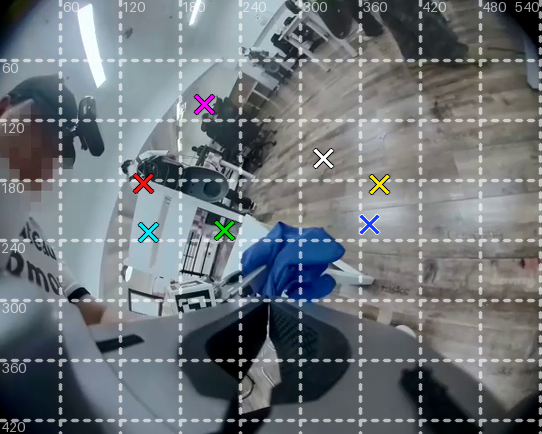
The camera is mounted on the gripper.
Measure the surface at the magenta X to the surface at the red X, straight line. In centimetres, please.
~568.7 cm
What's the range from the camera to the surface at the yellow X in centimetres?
Around 53.7 cm.
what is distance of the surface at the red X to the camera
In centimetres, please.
The camera is 39.5 cm from the surface at the red X.
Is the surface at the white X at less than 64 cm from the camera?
no
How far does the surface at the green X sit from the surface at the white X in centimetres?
137.1 cm or so.
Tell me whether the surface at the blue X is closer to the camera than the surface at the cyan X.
no
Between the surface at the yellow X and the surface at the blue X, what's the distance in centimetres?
Around 18.8 cm.
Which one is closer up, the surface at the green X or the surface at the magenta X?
That's the surface at the green X.
